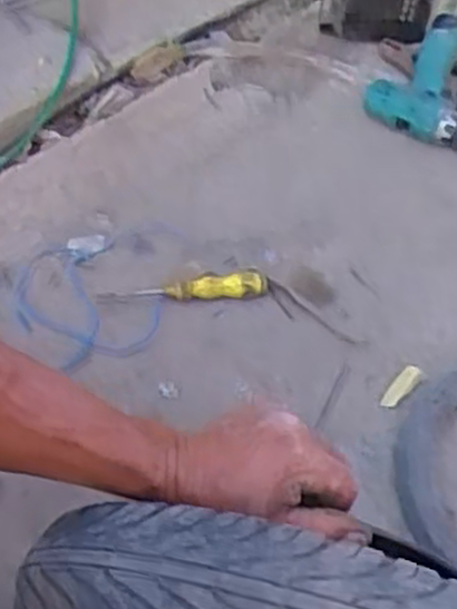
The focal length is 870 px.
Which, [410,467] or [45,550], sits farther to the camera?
[410,467]

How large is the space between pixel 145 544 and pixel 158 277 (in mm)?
621

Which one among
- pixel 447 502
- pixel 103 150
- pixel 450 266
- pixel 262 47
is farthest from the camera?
pixel 262 47

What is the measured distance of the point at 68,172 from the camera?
3.969ft

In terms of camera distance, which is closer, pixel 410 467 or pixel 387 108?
pixel 410 467

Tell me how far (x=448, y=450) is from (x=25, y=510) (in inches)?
17.83

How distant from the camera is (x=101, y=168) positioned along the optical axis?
1205 mm

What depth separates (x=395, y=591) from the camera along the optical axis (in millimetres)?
431

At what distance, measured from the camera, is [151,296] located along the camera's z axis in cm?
104.8

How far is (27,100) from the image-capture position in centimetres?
131.5

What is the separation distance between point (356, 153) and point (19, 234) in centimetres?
48.5

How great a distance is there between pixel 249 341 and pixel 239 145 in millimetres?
360

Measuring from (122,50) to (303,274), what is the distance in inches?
22.01

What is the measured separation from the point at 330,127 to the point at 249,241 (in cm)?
27.2

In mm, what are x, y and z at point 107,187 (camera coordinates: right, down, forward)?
(-162, -153, 1178)

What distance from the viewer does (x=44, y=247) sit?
1106 millimetres

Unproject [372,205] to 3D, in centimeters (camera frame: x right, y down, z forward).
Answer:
(19.0, -12.8, 117.5)

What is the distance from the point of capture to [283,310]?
1044mm

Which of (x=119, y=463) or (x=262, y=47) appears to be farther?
(x=262, y=47)

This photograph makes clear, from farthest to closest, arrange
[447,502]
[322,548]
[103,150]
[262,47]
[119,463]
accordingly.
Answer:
[262,47] → [103,150] → [447,502] → [119,463] → [322,548]

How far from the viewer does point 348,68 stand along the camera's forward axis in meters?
1.369

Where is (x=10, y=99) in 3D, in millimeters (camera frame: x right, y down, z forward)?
(-322, -298, 1312)

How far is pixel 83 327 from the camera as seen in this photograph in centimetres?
102.4
